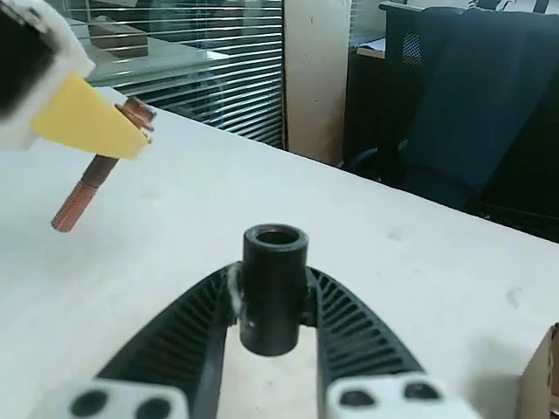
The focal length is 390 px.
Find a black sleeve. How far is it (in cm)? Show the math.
Pixel: (275, 292)
Edges: (268, 224), (268, 356)
Span in the image = 356 - 224 = 132 px
Physical span: about 4.2 cm
Distance from the camera = focal length * physical span / span in the image = 390 * 4.2 / 132 = 12.4 cm
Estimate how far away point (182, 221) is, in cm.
38.0
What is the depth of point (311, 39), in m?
1.202
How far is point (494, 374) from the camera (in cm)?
26.6
